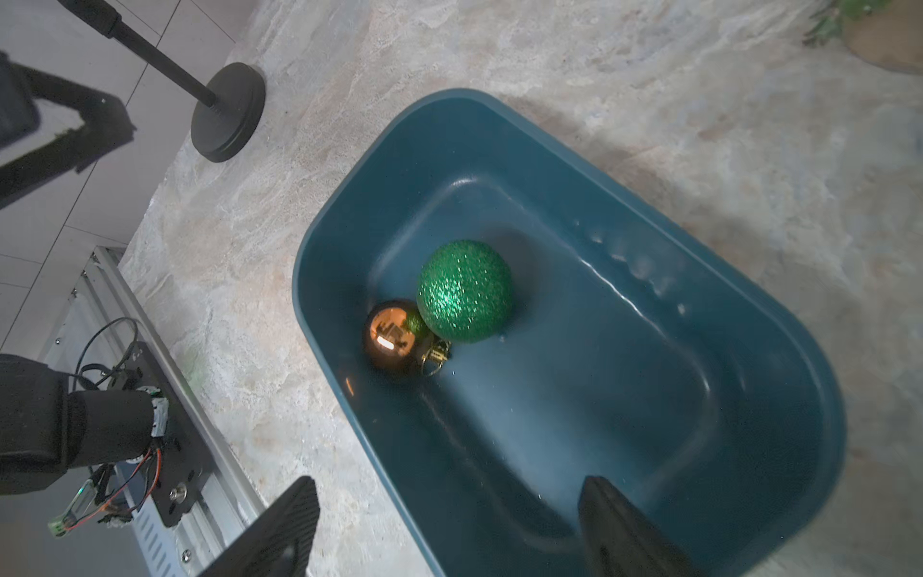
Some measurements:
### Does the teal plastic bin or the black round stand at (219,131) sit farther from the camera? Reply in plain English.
It would be the black round stand.

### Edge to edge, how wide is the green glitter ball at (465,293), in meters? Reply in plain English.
0.05 metres wide.

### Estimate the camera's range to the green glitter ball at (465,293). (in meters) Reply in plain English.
Maybe 0.18 metres.

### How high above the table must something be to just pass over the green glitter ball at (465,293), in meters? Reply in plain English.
Its top is 0.06 metres up.

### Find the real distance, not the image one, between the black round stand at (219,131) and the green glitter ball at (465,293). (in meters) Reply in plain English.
I get 0.40 metres.

